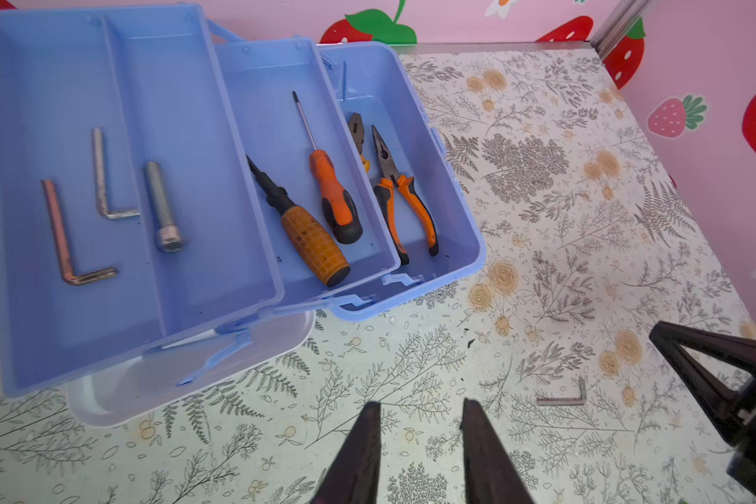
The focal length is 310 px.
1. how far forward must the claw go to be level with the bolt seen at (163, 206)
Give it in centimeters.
12.6
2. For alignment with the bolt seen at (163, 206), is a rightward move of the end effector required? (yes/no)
No
